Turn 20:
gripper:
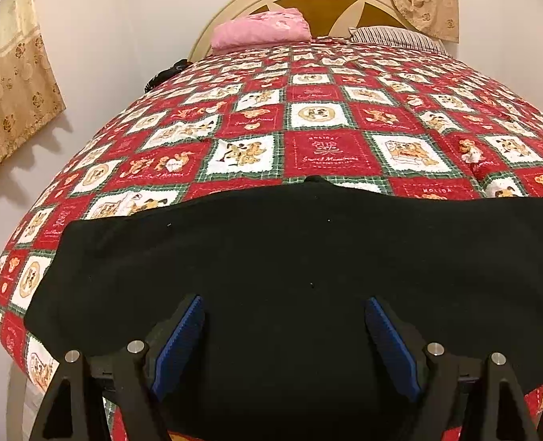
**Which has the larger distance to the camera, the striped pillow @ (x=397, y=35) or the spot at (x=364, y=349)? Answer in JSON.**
{"estimate": "striped pillow @ (x=397, y=35)"}

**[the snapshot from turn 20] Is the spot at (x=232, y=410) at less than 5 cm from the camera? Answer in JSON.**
{"estimate": false}

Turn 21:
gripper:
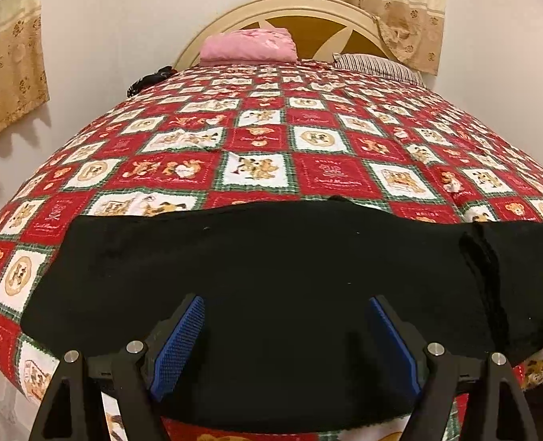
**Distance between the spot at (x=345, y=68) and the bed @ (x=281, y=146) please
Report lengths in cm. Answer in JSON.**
{"estimate_cm": 127.9}

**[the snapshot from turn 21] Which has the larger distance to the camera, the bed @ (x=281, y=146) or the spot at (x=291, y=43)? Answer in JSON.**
{"estimate": "spot at (x=291, y=43)"}

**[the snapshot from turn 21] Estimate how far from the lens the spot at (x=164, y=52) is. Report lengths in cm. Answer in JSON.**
{"estimate_cm": 142.0}

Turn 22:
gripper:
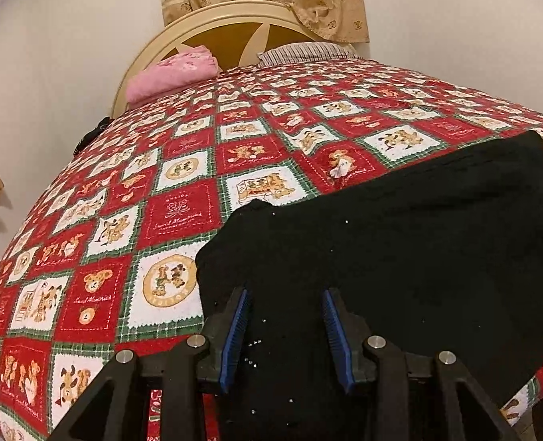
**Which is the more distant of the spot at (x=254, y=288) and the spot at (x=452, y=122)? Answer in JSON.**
{"estimate": "spot at (x=452, y=122)"}

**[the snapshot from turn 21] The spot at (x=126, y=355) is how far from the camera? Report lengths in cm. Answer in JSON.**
{"estimate_cm": 6.3}

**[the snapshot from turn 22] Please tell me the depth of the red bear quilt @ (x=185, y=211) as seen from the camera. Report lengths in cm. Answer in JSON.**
{"estimate_cm": 24.3}

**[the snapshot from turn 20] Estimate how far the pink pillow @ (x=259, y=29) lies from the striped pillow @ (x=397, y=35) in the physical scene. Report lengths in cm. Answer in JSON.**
{"estimate_cm": 81.4}

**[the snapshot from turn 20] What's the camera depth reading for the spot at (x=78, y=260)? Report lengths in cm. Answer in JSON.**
{"estimate_cm": 16.2}

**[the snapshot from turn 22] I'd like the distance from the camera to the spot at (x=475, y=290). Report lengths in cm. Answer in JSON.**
{"estimate_cm": 9.9}

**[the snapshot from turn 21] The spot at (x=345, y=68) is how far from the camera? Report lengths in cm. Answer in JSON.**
{"estimate_cm": 122.1}

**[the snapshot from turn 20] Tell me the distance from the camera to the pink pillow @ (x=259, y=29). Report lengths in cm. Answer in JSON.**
{"estimate_cm": 105.5}

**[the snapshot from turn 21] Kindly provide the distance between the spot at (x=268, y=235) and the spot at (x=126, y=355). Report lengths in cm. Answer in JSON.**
{"estimate_cm": 13.3}

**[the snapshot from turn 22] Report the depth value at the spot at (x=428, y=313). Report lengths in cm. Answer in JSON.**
{"estimate_cm": 9.9}

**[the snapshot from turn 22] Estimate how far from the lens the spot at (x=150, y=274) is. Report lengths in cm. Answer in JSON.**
{"estimate_cm": 18.5}

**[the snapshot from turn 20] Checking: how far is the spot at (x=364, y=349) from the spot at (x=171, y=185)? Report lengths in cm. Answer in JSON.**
{"estimate_cm": 23.2}

